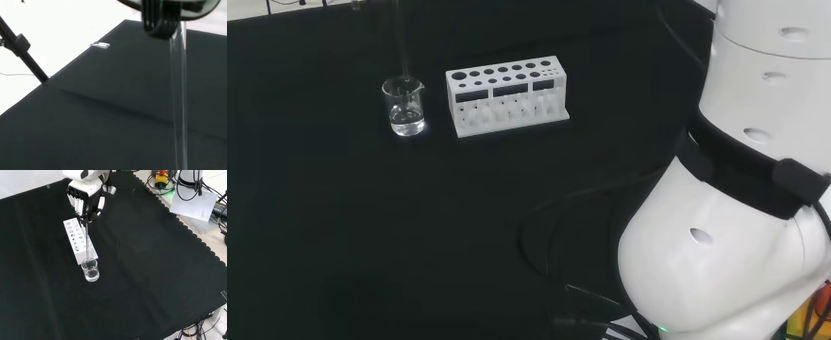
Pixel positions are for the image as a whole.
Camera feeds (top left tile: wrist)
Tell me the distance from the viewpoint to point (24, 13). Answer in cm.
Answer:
298.0 centimetres
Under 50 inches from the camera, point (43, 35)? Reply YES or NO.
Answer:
NO
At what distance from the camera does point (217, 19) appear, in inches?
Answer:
100.2 inches
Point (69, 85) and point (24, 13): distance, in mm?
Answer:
2531 millimetres
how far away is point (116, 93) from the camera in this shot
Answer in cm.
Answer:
60.9 centimetres
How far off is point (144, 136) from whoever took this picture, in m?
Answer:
0.505 metres
